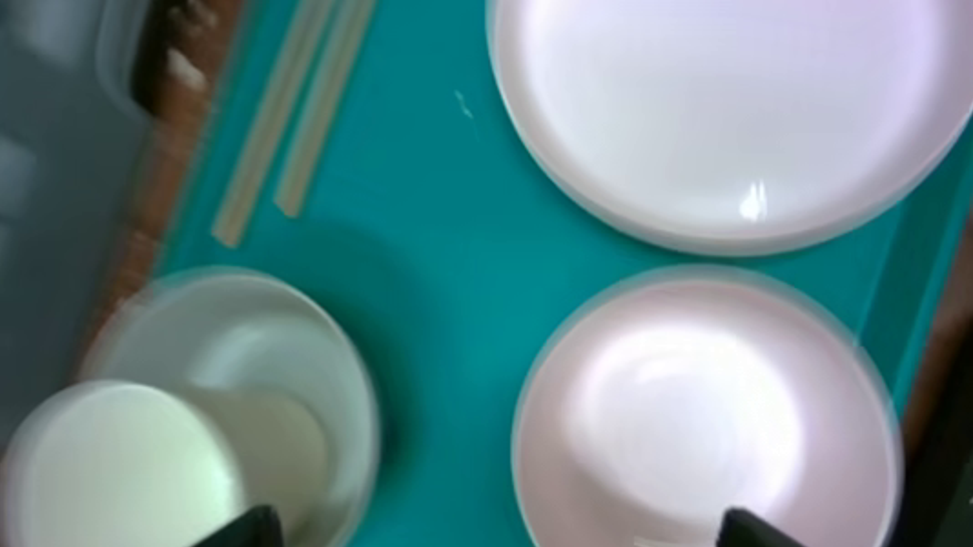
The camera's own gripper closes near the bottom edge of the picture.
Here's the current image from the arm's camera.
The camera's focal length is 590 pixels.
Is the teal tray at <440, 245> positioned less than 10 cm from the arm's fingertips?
no
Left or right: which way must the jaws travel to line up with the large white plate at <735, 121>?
That's right.
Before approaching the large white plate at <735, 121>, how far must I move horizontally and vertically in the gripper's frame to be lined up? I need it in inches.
Move 3.7 in right and 1.8 in up.
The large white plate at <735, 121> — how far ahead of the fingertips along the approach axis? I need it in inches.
It's 7.1 in.
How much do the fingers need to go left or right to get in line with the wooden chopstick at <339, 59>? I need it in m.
Approximately 0.074 m left.
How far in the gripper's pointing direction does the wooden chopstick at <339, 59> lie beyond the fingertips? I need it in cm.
22.4 cm.
